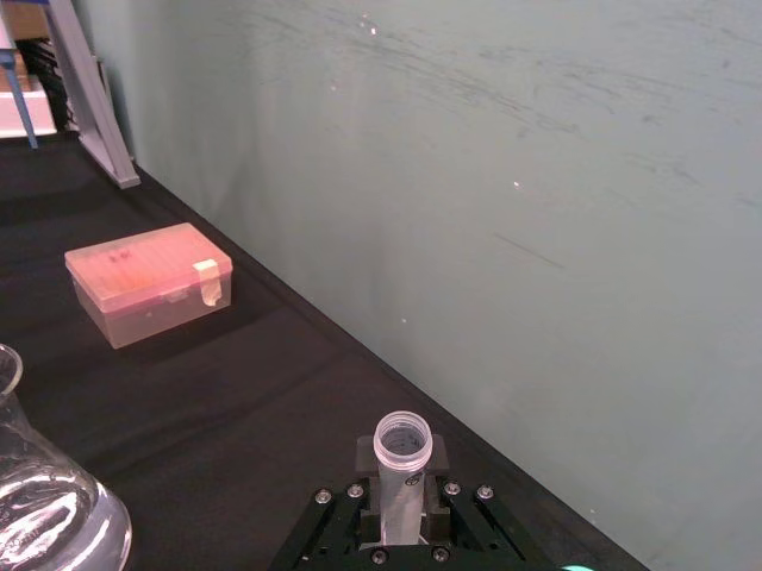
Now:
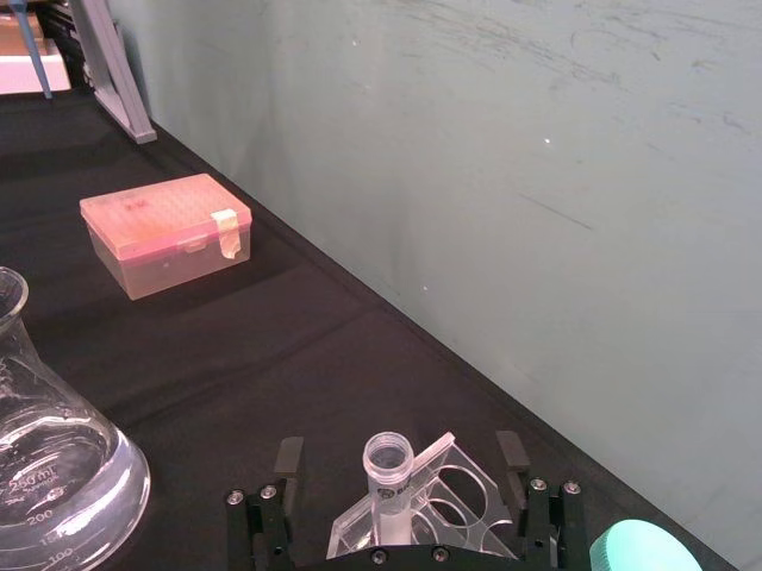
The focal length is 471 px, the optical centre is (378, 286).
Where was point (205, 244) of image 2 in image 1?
[187, 293]
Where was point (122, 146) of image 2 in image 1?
[105, 192]
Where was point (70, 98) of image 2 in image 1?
[55, 142]
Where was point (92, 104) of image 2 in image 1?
[76, 148]
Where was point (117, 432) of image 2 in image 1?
[98, 486]
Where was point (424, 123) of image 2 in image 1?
[400, 164]
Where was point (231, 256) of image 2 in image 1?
[212, 303]
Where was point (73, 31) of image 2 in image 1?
[56, 68]
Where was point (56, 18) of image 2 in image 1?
[40, 55]
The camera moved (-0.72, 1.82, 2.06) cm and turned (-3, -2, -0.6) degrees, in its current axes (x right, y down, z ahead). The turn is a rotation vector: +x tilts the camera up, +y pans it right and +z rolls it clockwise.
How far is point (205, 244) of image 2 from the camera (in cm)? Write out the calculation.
Same point in image 1: (187, 293)
Lens distortion: small
Corrected for the turn = (187, 293) rotated by (3, 2, 0.6) degrees = (206, 267)
Shift in y = 267 − 244 = 23 px
Pixels from centre = 267 − 286 = -19 px
Depth = (focal length × move down − pixels from centre × move ahead) ÷ shift = (471 × 1.82 − (-19) × 2.06) ÷ 23 = (857.22 − (-39.14)) ÷ 23 = 896.36 ÷ 23 = 39.0 cm
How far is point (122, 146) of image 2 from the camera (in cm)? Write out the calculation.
Same point in image 1: (105, 192)
Lens distortion: small
Corrected for the turn = (105, 192) rotated by (3, 2, 0.6) degrees = (125, 165)
Shift in y = 165 − 146 = 19 px
Pixels from centre = 165 − 286 = -121 px
Depth = (focal length × move down − pixels from centre × move ahead) ÷ shift = (471 × 1.82 − (-121) × 2.06) ÷ 19 = (857.22 − (-249.26)) ÷ 19 = 1106.48 ÷ 19 = 58.2 cm
